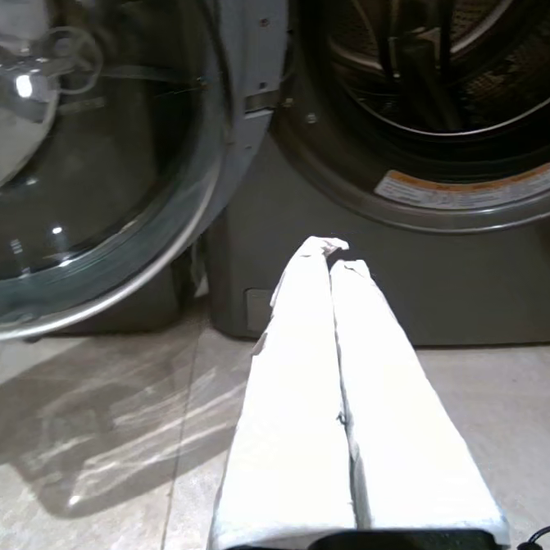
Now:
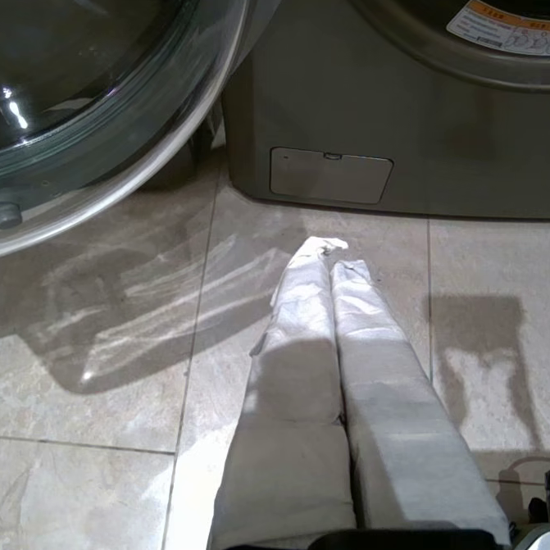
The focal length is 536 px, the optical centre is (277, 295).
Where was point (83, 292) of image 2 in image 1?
[75, 422]
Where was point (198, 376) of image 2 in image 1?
[181, 497]
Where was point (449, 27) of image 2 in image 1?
[377, 190]
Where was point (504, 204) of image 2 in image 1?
[447, 332]
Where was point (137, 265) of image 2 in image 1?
[126, 397]
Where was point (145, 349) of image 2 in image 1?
[130, 473]
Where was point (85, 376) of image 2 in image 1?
[72, 500]
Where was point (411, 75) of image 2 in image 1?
[352, 225]
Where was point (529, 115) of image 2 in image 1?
[450, 253]
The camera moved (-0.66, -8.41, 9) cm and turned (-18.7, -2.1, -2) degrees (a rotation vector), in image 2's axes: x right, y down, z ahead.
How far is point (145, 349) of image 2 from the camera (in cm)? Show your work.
In image 1: (130, 473)
Lens distortion: small
Corrected for the turn = (130, 473) rotated by (18.7, 2.1, 2) degrees = (155, 287)
Shift in y = 287 - 349 = -62 px
Pixels from centre = 287 - 295 = -8 px
Depth = (focal length * move down - pixels from centre * move ahead) / shift = (536 * (-8.41) - (-8) * 9) / (-62) = (-4507.76 - (-72)) / (-62) = -4435.76 / (-62) = 71.5 cm
